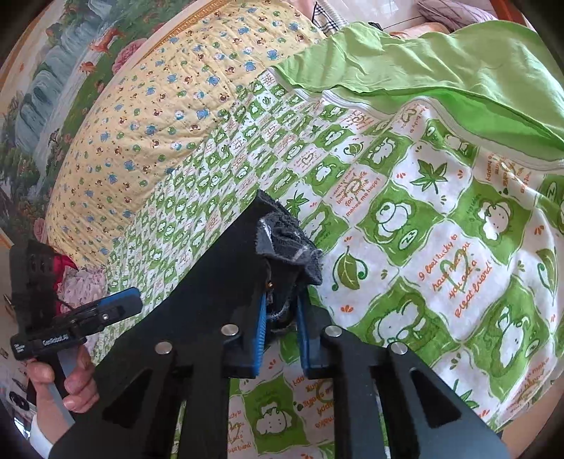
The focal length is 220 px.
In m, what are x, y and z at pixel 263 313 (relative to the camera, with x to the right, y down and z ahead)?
(-0.008, 0.037, 0.094)

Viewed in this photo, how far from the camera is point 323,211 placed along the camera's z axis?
0.161 meters

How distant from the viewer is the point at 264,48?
1.541ft

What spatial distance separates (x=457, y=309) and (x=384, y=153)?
119 millimetres

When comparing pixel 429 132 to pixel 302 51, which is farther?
pixel 302 51

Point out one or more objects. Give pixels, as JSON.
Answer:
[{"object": "smooth green sheet", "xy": [441, 71]}, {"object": "pants", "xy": [226, 268]}]

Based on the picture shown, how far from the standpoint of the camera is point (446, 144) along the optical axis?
104mm

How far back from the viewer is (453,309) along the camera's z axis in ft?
0.223

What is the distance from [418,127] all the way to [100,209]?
0.856m

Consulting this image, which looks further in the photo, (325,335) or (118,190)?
(118,190)

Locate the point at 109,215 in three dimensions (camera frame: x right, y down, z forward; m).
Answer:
(-0.604, -0.059, 0.589)

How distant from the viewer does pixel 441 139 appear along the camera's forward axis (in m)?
0.107

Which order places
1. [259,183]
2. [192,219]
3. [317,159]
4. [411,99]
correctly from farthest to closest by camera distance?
[192,219] > [259,183] > [317,159] > [411,99]

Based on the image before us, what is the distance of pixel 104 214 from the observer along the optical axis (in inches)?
22.73

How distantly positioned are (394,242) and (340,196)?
62mm

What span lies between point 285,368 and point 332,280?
5.9 cm

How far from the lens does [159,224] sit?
1.645ft

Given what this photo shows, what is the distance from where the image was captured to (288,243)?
11.9cm
